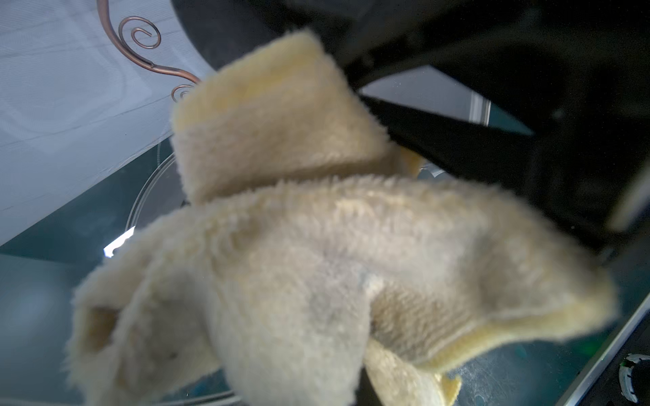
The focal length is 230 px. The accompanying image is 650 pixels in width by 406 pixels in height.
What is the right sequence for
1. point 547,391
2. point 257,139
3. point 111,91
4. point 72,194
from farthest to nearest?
point 72,194 > point 111,91 > point 547,391 > point 257,139

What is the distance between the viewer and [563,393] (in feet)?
0.952

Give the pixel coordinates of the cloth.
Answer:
(316, 264)

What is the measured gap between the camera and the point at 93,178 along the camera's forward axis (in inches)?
18.42

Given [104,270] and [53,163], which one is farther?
[53,163]

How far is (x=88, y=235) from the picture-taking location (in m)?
0.436

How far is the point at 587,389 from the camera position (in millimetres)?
287

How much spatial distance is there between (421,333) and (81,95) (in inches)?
21.86

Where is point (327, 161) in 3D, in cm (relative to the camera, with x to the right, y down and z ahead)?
(0.1, -0.9, 6.1)

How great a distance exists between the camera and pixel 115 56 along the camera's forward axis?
361mm

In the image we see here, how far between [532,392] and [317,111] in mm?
442

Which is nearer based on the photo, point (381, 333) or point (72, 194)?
point (381, 333)

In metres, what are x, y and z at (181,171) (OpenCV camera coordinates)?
(-0.039, -0.007, 0.063)

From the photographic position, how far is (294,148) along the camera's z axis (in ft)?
0.197

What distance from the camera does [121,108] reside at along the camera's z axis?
41.6cm

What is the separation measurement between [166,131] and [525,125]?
1.947 ft

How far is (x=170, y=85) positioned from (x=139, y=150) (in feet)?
0.509

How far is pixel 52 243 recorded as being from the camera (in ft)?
1.433
